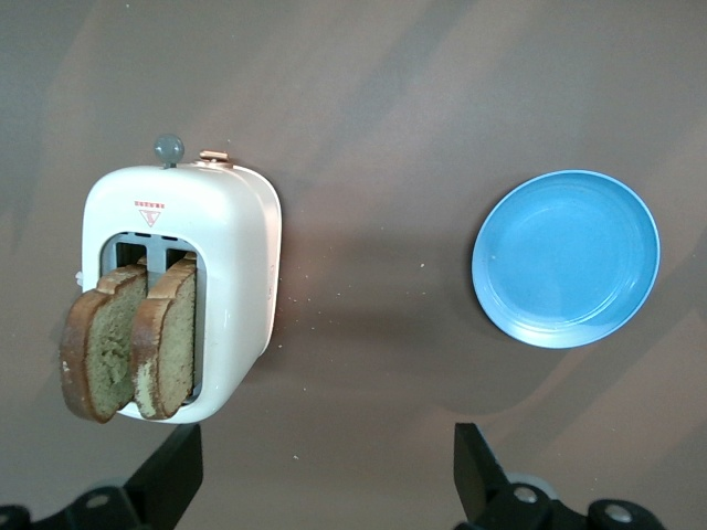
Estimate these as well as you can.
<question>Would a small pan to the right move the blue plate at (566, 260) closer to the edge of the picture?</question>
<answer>no</answer>
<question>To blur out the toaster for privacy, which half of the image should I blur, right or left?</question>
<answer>left</answer>
